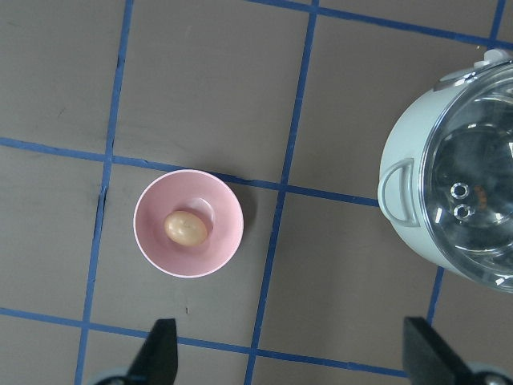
> What does the egg measure lengthwise?
5.8 cm
> How wide is the egg, so I know how far to open the claw?
4.2 cm
